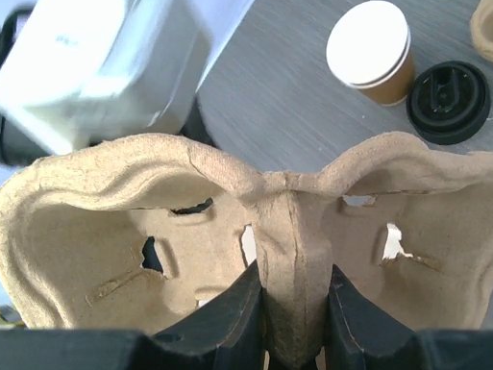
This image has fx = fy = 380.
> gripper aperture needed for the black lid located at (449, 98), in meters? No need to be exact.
About 0.09 meters across.
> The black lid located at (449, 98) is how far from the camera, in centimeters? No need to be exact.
Maybe 41 centimeters.
